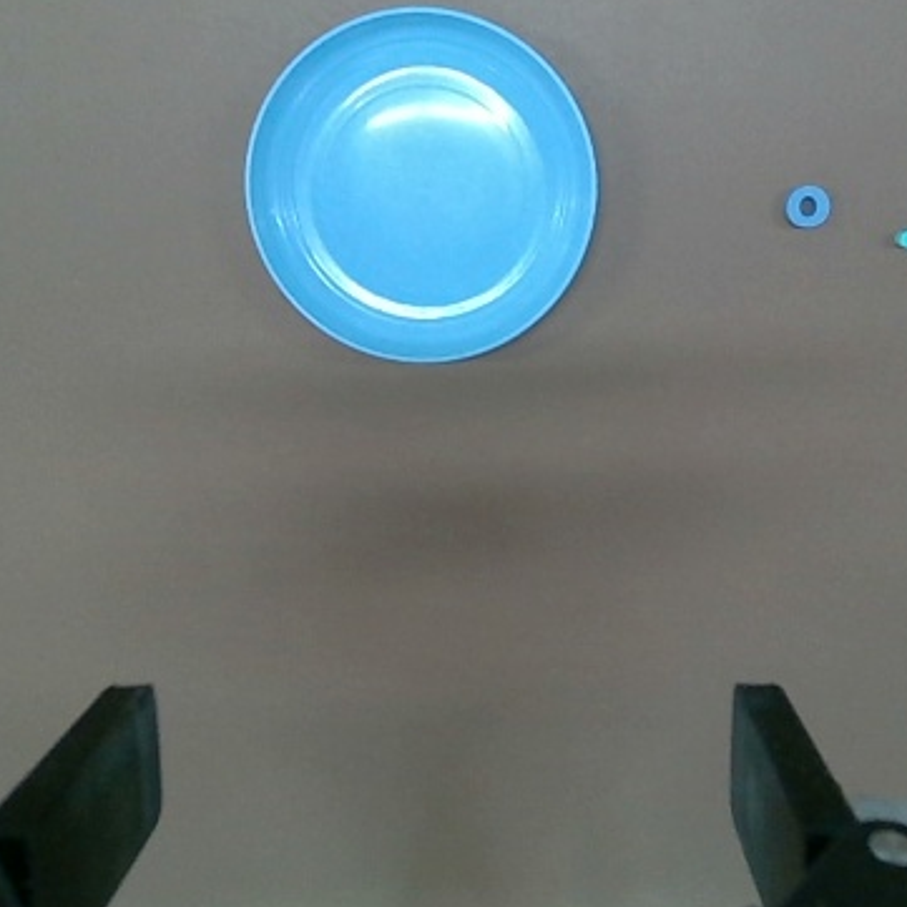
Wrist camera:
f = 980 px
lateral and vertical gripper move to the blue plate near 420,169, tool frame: left: 4.2 centimetres, up: 12.4 centimetres
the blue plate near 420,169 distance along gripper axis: 41.1 centimetres
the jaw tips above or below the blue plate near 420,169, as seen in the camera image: below
